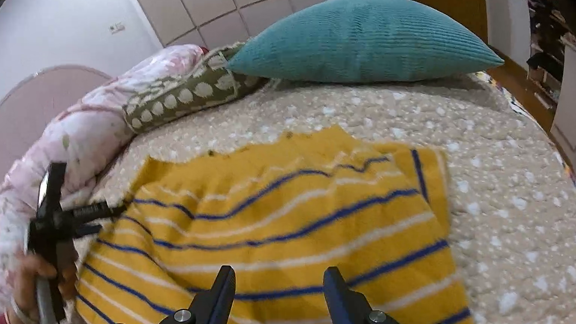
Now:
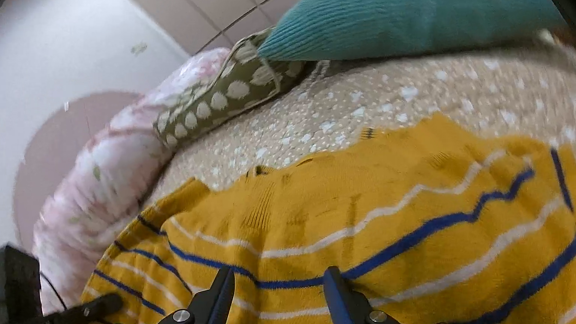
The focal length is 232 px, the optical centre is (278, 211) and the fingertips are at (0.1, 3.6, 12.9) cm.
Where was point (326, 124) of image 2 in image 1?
[265, 127]
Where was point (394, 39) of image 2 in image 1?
[331, 71]
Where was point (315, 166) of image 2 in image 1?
[250, 153]
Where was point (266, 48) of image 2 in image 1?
[233, 62]
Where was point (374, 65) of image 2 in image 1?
[312, 88]
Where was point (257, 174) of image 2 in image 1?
[209, 156]
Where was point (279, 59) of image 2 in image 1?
[241, 72]
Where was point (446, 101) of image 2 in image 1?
[353, 119]
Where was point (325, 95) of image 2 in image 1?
[269, 105]
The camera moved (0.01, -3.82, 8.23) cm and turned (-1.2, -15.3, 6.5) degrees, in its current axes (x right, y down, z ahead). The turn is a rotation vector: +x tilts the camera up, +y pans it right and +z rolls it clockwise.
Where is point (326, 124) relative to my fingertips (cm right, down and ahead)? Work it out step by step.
Match in image 1: (265, 127)
Lens distortion: small
With the camera's turn undone = (265, 127) rotated by (1.2, 15.3, -6.5) degrees = (318, 119)
Disparity in x = 318 - 326 = -8 px, too small to triangulate
Depth by eye: about 23.2 cm
Right of the camera: about 5.2 cm
Down from the camera: about -9.3 cm
From the fingertips = (right, down, depth) - fingertips = (5.2, -9.3, 23.2) - (0.1, 3.6, 12.9) = (5.1, -12.9, 10.3) cm
Would the fingertips close on that exact spot? no
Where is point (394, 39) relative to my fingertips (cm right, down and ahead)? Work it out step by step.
Match in image 1: (331, 71)
Lens distortion: too large to triangulate
Depth by eye: about 17.6 cm
Right of the camera: about 12.6 cm
Down from the camera: about -18.7 cm
From the fingertips = (right, down, depth) - fingertips = (12.6, -18.7, 17.6) - (0.1, 3.6, 12.9) = (12.5, -22.3, 4.7) cm
Would the fingertips close on that exact spot? no
